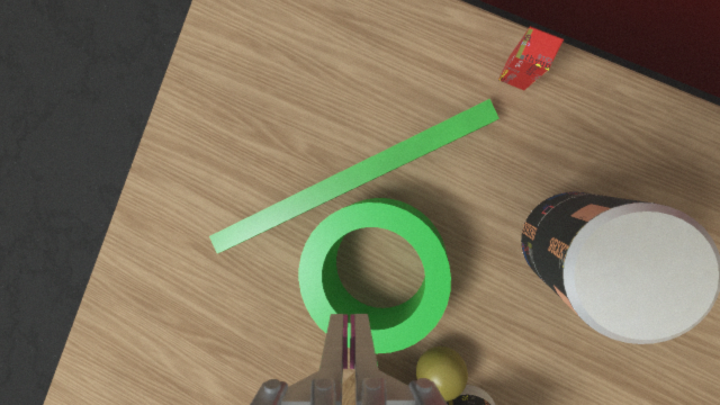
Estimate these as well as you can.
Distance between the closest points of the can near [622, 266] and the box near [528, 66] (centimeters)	8.3
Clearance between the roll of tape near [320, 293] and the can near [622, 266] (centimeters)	5.7
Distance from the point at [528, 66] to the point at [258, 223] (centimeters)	23.3
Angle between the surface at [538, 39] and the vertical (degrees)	90
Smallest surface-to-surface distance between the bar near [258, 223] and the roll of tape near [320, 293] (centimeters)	1.1
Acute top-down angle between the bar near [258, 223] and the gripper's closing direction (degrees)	26
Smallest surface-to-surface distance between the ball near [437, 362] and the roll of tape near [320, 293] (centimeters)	2.0
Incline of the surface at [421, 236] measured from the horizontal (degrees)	0
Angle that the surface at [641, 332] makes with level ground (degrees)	0
